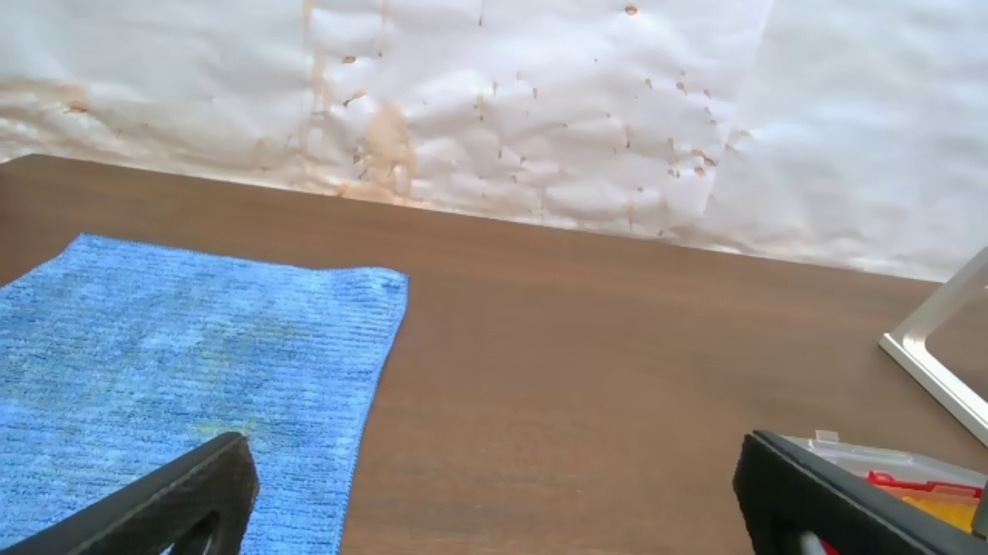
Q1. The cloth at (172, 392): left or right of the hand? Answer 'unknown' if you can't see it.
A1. Left

